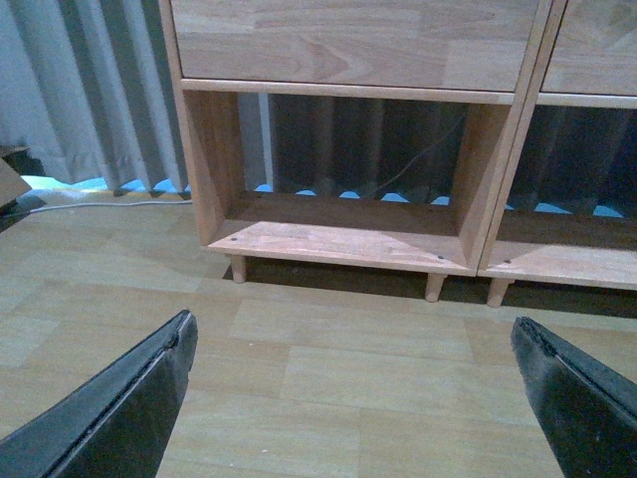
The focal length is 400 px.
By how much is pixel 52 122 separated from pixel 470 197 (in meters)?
1.291

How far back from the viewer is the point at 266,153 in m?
1.048

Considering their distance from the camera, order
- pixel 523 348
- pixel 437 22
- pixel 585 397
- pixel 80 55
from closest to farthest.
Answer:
pixel 585 397 < pixel 523 348 < pixel 437 22 < pixel 80 55

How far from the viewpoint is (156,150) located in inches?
48.50

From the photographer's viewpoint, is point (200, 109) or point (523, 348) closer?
point (523, 348)

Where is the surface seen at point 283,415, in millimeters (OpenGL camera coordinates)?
(-61, -298, -690)

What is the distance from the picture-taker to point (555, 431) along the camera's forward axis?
0.281ft

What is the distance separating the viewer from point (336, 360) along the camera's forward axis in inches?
31.36

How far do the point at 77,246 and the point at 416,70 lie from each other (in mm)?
1035

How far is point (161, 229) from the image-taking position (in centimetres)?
121.5

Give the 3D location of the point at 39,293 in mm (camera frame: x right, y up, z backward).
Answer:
(-678, -118, -958)

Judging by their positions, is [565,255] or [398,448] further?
[565,255]

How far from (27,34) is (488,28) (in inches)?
49.89

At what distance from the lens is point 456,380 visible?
75.7 centimetres

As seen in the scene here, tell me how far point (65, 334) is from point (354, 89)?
0.769 m

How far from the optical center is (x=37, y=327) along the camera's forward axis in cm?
85.5

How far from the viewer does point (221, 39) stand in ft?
2.098
